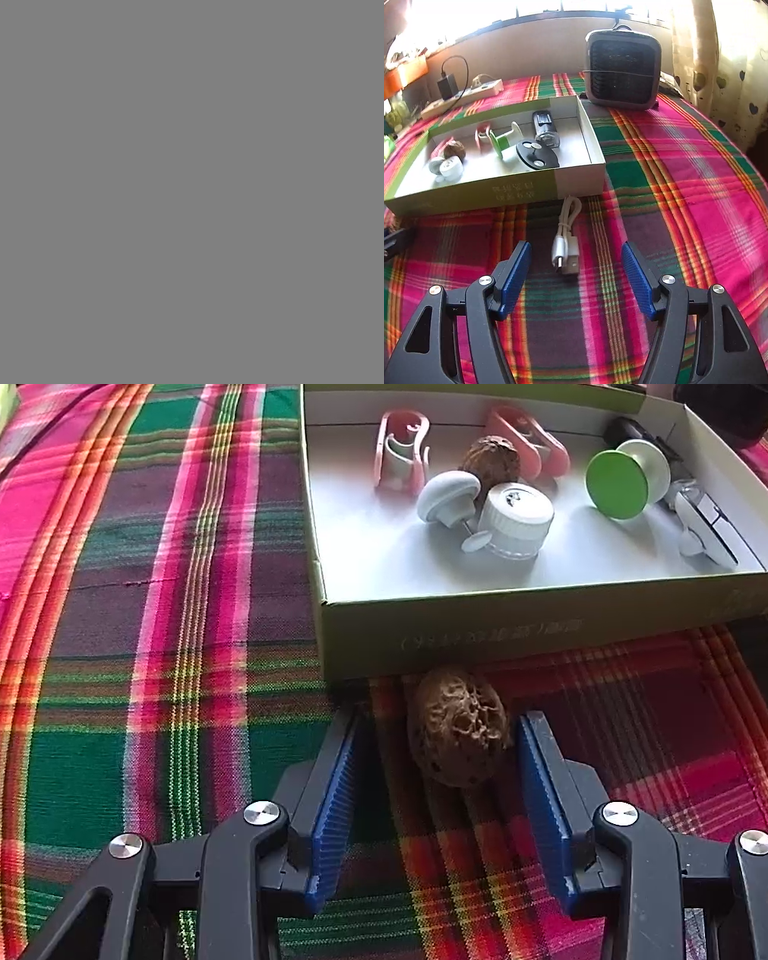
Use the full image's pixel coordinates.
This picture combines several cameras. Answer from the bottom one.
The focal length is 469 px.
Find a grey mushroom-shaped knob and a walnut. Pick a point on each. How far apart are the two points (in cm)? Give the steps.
Grey mushroom-shaped knob: pixel (447, 496), depth: about 16.5 cm
Walnut: pixel (458, 735), depth: about 11.0 cm
Gap in the image plane: about 7.1 cm
Depth gap = 16.5 - 11.0 = 5.5 cm
Total distance = sqrt(gap in the image plane^2 + depth gap^2) = sqrt(7.1^2 + 5.5^2) = 9.0 cm
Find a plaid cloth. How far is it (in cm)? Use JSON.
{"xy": [59, 697], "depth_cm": 11.1}
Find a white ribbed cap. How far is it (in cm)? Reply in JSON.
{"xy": [513, 519], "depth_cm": 16.6}
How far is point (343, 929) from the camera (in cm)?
9.3
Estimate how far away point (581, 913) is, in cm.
6.5
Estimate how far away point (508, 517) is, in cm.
16.6
